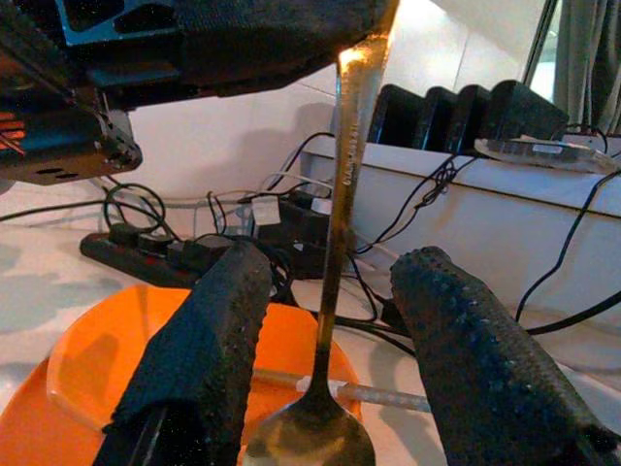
The thin straw near (378, 393) is how far from the camera in inches? Tell me briefly.
Looks like 8.8 inches.

please estimate depth for pixel (159, 41)
[inches] Tell me briefly.
Approximately 2.9 inches.

Farther one, pixel (114, 78) or pixel (64, 202)? Tell me briefly.
That's pixel (64, 202).

